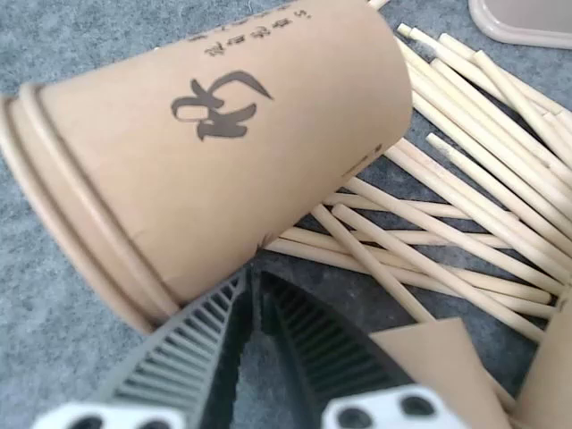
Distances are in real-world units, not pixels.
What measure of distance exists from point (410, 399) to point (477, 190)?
0.399ft

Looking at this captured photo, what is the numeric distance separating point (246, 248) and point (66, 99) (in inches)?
2.08

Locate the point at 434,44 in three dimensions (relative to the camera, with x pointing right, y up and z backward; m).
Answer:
(0.068, 0.078, -0.184)

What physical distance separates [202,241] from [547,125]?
161mm

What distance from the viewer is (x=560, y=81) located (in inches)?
7.65

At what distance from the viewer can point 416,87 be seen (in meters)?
0.179

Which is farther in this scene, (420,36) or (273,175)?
(420,36)

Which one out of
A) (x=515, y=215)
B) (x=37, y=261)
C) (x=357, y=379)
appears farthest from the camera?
(x=515, y=215)

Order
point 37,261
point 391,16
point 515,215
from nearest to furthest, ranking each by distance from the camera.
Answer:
point 37,261
point 515,215
point 391,16

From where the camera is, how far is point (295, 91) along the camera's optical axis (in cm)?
9.9

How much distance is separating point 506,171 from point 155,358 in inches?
6.05

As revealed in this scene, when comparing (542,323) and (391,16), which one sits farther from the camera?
(391,16)

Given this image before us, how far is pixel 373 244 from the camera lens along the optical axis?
0.160 m

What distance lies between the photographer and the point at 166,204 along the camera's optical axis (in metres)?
0.087

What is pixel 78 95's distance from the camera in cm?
8.8

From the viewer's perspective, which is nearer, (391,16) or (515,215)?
(515,215)

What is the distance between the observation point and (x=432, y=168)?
166mm

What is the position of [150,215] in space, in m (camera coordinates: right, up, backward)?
(-0.028, 0.000, -0.086)

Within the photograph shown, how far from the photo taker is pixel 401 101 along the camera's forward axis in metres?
0.115

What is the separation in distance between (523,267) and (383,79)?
102 millimetres

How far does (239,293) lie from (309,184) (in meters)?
0.037

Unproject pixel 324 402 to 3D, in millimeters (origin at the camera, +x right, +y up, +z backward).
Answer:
(8, -36, -79)

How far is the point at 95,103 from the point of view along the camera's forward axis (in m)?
0.087
